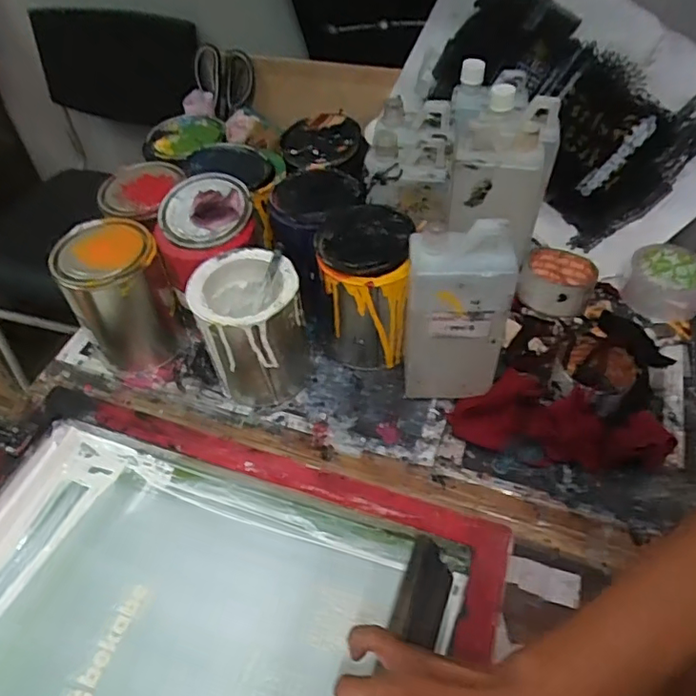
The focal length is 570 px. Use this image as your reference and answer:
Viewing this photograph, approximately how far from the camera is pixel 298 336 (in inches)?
23.88

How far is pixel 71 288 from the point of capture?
581 millimetres

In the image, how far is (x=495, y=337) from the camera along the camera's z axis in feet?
1.832

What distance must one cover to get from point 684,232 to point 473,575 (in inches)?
20.96

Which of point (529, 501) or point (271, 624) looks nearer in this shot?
point (271, 624)

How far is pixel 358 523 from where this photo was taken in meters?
0.544

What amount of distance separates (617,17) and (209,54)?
503 mm

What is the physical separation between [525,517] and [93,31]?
970mm

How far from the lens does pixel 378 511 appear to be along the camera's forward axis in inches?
20.46

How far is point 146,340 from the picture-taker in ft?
2.157

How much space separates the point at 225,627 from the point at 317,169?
49.3 cm

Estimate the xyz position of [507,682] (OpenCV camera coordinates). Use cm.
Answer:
(10.2, 21.4, 36.4)

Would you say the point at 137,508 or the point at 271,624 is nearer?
the point at 271,624

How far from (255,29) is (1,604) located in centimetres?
78.9

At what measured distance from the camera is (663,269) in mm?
740

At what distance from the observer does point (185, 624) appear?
0.493 m

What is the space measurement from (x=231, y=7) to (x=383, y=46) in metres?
0.224

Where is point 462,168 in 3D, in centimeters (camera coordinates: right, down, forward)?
(12.3, -19.3, 61.0)

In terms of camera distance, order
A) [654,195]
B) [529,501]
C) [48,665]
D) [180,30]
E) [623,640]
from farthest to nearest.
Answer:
[180,30], [654,195], [529,501], [48,665], [623,640]

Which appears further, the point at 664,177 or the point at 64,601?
the point at 664,177

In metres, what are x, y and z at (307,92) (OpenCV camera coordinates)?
(-0.056, -0.354, 0.786)

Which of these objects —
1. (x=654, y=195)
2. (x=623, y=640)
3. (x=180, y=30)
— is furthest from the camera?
(x=180, y=30)

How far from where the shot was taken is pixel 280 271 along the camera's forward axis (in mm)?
584
